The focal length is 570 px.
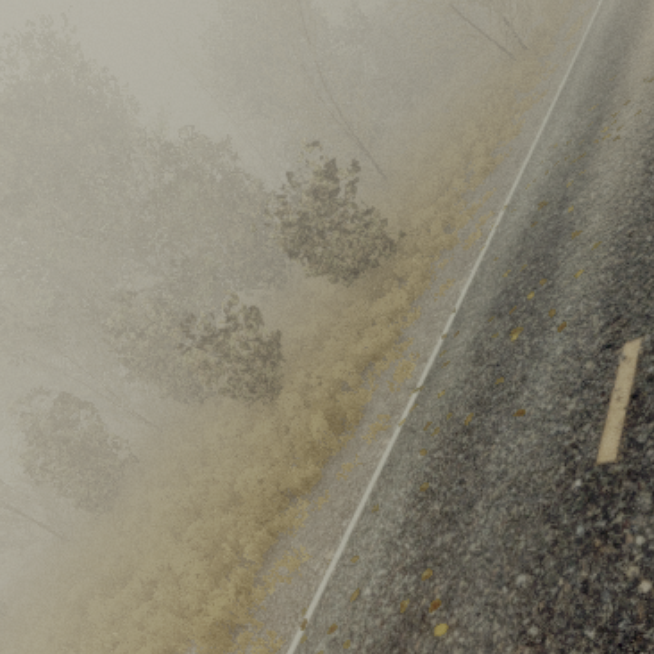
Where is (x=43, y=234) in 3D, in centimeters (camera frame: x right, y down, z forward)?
(-1038, -320, 2195)

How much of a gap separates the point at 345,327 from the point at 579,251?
7283mm

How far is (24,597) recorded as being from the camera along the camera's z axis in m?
21.8

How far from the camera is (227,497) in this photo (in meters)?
11.5

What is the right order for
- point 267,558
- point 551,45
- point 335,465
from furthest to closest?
point 551,45
point 335,465
point 267,558

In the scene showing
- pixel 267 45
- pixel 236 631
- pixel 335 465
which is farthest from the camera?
pixel 267 45

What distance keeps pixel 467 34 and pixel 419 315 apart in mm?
14435

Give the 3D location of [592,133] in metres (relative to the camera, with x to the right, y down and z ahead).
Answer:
(4.84, -3.44, 10.87)

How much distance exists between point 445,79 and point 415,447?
1325 inches

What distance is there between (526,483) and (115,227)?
20.0m

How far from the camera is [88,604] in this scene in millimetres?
13876

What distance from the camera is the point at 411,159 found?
25.1 metres

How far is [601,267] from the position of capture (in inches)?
281

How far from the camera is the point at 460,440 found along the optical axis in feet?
22.0

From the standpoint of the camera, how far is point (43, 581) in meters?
20.2

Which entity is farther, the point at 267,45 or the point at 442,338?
the point at 267,45

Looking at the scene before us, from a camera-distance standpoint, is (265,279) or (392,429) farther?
(265,279)

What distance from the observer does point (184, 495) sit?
1386 cm

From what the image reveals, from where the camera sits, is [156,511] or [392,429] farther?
[156,511]

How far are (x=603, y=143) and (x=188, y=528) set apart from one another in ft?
35.5

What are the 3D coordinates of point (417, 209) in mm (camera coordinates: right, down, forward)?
(2473, -3062, 16079)

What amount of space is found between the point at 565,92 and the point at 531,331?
9735 millimetres
